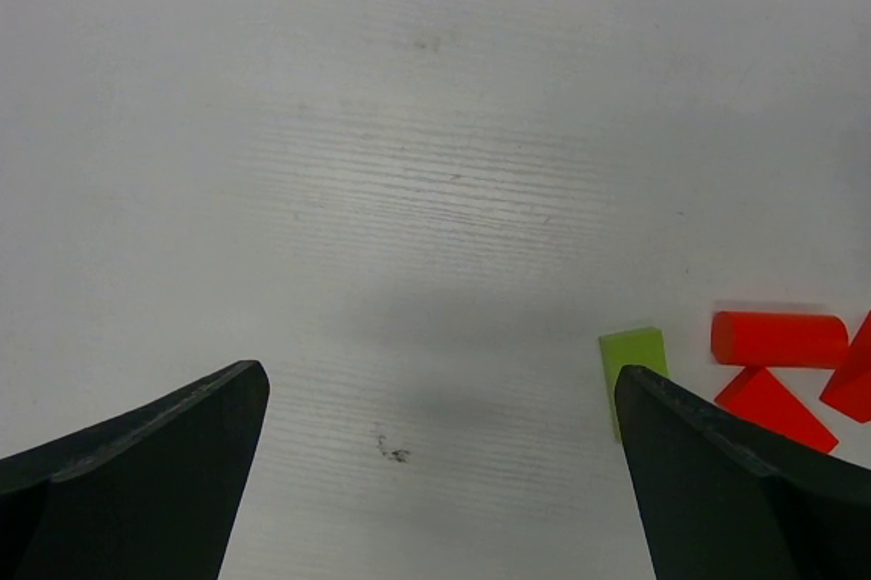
### Gust hitting the lime-green block at pixel (639, 345) on its centre-facing side: would it move right or left in the photo?
A: left B: right
B

### To spot the red cylinder at pixel (748, 338) near the end of an edge-to-edge sweep of the photo, should the sweep begin at the right or left edge?
A: right B: left
B

